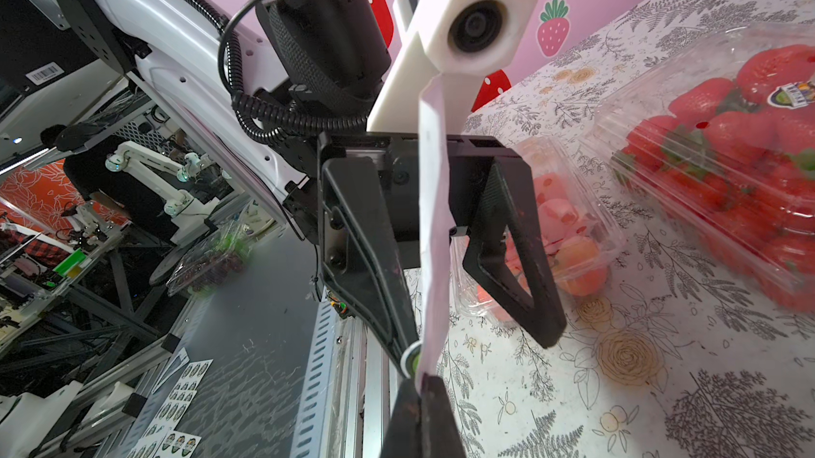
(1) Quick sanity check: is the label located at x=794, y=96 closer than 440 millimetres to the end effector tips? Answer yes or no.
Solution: Yes
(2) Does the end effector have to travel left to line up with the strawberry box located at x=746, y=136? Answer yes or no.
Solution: No
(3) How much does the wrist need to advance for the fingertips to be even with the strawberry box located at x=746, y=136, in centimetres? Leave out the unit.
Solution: 15.9
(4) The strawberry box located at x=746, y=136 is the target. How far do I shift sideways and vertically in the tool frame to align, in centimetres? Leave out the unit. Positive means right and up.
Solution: (22.1, 3.3)
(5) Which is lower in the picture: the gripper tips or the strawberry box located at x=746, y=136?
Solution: The gripper tips
